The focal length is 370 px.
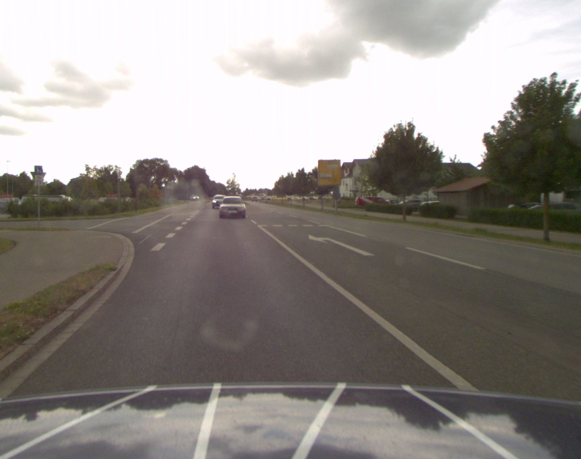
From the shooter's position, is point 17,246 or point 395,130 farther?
point 395,130

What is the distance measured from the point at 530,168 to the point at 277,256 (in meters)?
12.2

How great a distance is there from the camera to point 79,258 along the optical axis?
9.31 metres

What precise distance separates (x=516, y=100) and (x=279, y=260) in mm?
13805

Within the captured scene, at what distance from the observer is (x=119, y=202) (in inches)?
1274

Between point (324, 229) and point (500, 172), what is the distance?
23.9 feet

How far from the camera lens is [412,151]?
27.6m

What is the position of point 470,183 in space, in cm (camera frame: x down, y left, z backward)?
(-420, -1504, -3550)

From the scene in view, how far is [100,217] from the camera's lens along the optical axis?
27.0m

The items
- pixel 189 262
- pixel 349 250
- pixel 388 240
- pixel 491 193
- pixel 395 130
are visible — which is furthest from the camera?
pixel 491 193

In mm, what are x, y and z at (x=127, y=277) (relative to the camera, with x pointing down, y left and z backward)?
(1029, 3441, -7271)

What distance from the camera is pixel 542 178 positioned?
16.3 meters

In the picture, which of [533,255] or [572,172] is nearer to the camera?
[533,255]

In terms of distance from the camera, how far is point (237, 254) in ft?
32.9

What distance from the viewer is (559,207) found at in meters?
25.0

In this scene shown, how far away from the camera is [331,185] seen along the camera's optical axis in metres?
51.3

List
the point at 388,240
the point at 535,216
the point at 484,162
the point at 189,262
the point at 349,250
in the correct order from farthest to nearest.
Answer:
the point at 535,216 > the point at 484,162 > the point at 388,240 > the point at 349,250 > the point at 189,262

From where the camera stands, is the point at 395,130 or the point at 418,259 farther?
the point at 395,130

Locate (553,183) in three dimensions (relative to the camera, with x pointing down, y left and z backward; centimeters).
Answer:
(-196, -1015, -1702)

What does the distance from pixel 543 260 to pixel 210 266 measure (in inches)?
310

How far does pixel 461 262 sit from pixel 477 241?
16.0ft

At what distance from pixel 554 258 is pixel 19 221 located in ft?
98.0

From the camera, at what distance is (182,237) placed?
13727 millimetres
